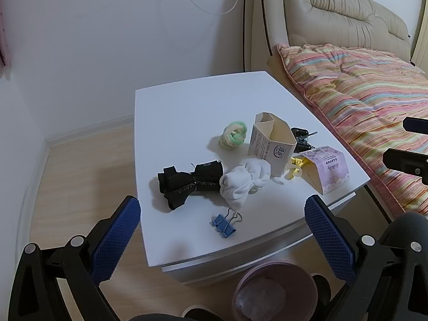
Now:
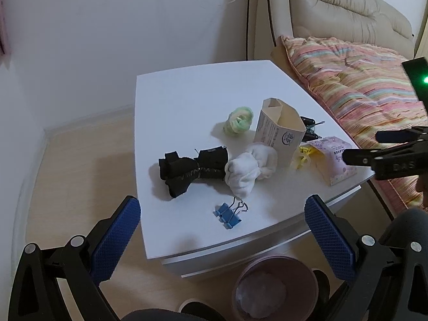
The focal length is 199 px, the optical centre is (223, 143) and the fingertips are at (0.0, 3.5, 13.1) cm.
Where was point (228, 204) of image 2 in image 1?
[223, 215]
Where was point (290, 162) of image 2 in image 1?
[282, 174]
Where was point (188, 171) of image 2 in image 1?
[185, 184]
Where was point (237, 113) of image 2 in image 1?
[231, 127]
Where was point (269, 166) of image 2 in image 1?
[262, 178]
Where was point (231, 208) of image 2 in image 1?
[226, 218]
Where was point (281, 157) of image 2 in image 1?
[273, 169]
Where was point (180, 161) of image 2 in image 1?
[177, 175]
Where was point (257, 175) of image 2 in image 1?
[250, 187]
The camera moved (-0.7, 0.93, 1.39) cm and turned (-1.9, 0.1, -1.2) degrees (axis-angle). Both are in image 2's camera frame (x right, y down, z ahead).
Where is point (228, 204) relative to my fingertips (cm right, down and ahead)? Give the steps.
Same point in image 1: (223, 215)
Lens distortion: small
Corrected for the turn = (223, 215) rotated by (1.9, -0.1, 1.2) degrees = (221, 208)
Parallax in x = 221 - 228 = -7 px, too small to triangulate
Depth ≈ 21.6 cm
Right of the camera ≈ 0.6 cm
Down from the camera ≈ 6.9 cm
Offset = (right, down, depth) - fingertips = (0.6, 6.9, 21.6) - (0.0, 3.5, 13.1) = (0.6, 3.4, 8.5) cm
If I closed now, would that point be between the fingertips? no
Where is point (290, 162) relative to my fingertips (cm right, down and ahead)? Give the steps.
Same point in image 1: (282, 174)
Lens distortion: small
Corrected for the turn = (282, 174) rotated by (1.9, -0.1, 1.2) degrees = (281, 168)
Parallax in x = 281 - 290 = -9 px, too small to triangulate
Depth ≈ 25.3 cm
Right of the camera ≈ 8.9 cm
Down from the camera ≈ 2.5 cm
Offset = (right, down, depth) - fingertips = (8.9, 2.5, 25.3) - (0.0, 3.5, 13.1) = (8.9, -1.0, 12.2) cm
If I closed now, would that point be between the fingertips? no
